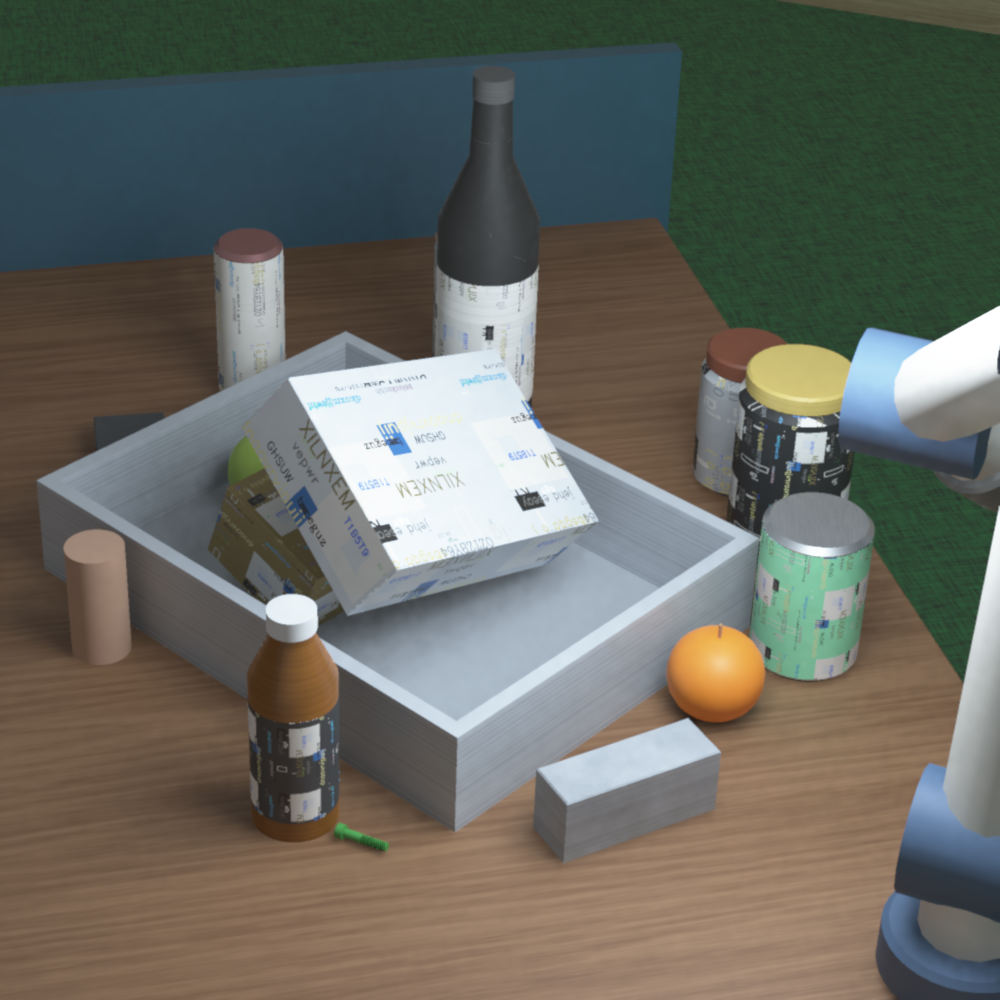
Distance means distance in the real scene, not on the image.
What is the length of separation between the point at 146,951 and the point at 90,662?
278 mm

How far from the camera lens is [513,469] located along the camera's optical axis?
159.5cm

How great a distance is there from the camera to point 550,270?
6.807ft

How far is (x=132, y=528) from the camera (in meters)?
1.586

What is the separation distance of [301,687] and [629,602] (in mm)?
348

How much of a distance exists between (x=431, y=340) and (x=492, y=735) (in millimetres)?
594

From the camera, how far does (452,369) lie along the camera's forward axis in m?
1.615

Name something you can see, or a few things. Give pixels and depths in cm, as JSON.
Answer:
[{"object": "cylinder", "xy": [97, 596], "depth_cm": 155.1}, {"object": "bolt", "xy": [359, 837], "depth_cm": 143.6}]

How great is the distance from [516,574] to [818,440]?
23.4 cm

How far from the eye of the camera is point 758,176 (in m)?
3.744

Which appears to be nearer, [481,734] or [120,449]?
[481,734]

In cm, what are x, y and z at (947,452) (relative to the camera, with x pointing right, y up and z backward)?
(26.0, 2.8, -136.8)

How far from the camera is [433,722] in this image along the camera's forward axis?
1423mm

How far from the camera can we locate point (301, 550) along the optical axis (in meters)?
1.572

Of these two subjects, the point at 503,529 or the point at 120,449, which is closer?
the point at 503,529

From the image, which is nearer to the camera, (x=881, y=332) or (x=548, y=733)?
(x=881, y=332)

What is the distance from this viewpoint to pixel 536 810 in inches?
56.99

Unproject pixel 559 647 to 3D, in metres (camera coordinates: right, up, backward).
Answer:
(0.041, -0.101, -1.610)
